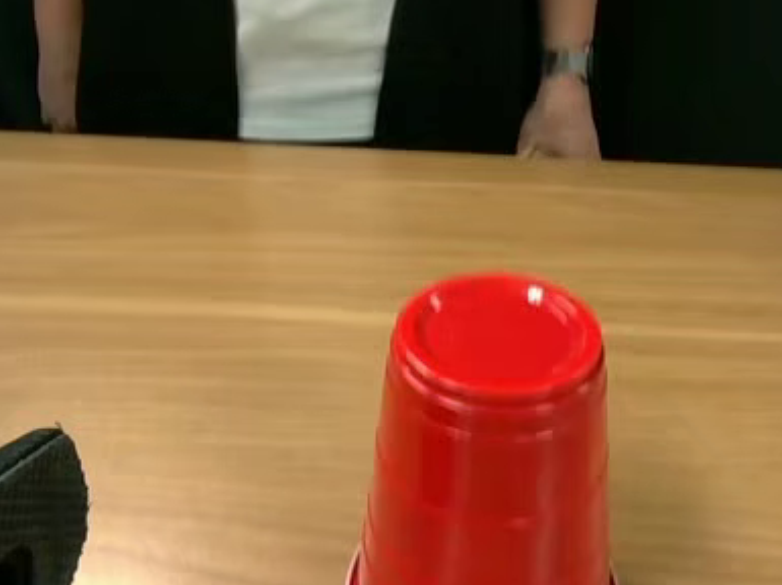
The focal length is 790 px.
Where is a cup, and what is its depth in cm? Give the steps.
Pixel: (482, 563)
Edges: (374, 472), (606, 472)
Size in the image = 606 − 374 = 232 px
Real size ≈ 7.0 cm
Distance from the camera = focal length × real size / size in the image = 790 × 7.0 / 232 = 23.8 cm
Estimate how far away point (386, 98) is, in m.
0.66
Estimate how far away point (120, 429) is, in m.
0.35
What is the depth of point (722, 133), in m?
0.81
